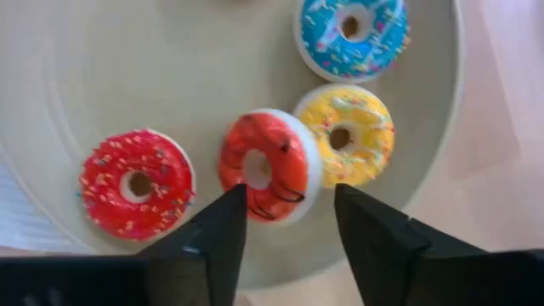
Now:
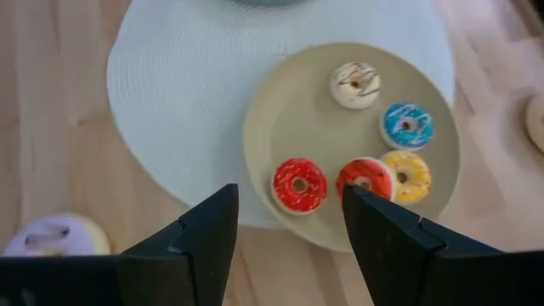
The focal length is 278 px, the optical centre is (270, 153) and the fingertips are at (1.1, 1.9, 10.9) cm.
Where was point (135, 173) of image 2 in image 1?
out of view
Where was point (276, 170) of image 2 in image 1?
[84, 167]
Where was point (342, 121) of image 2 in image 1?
[224, 31]
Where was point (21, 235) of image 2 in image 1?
out of view
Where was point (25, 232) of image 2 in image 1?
out of view
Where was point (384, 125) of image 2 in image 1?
[302, 33]
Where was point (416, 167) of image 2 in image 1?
[364, 122]
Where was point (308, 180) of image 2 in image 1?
[154, 174]
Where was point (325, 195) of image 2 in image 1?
[188, 200]
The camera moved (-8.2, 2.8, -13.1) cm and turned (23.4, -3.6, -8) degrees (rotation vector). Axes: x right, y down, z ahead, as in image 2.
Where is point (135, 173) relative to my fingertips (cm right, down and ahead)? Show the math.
Same point in image 1: out of view, so can't triangulate
Depth ≈ 26.4 cm
Right of the camera = (x − centre x) × depth / focal length = (135 − 270) × 26.4 / 278 = -12.8 cm
Down from the camera = (y − centre y) × depth / focal length = (173 − 153) × 26.4 / 278 = 1.9 cm
From the fingertips = (right, down, depth) − fingertips = (-12.8, 1.9, 26.4) − (1.1, 1.9, 10.9) = (-13.9, 0.0, 15.5) cm
Between the fingers? no
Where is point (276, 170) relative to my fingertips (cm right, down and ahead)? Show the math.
Same point in image 1: (84, 167)
Lens distortion: small
Without the rotation = (84, 167) rotated by (-23.4, 3.6, 8) degrees = (85, 259)
Shift in x = 85 − 276 = -191 px
Pixels from centre = 85 − 270 = -185 px
Depth = (focal length × move right − pixels from centre × move ahead) / shift = (278 × (-8.2) − (-185) × (-13.1)) / (-191) = (-2279.6 − 2423.5) / (-191) = -4703.1 / (-191) = 24.6 cm
Right of the camera = (x − centre x) × depth / focal length = (276 − 270) × 24.6 / 278 = 0.5 cm
Down from the camera = (y − centre y) × depth / focal length = (170 − 153) × 24.6 / 278 = 1.5 cm
From the fingertips = (right, down, depth) − fingertips = (0.5, 1.5, 24.6) − (1.1, 1.9, 10.9) = (-0.6, -0.4, 13.7) cm
Between the fingers? no
